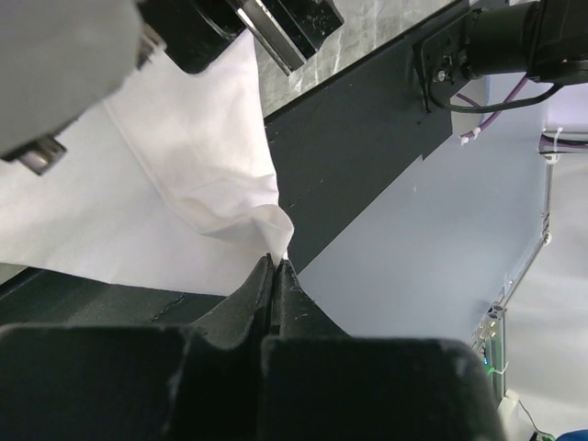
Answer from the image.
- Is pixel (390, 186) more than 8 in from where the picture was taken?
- Yep.
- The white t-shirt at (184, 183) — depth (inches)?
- 8.1 in.
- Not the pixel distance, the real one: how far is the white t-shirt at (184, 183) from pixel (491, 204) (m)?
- 0.490 m.
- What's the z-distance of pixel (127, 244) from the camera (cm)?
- 19.7 cm.
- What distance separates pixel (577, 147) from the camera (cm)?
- 60.7 cm.
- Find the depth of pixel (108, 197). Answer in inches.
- 7.4 in.
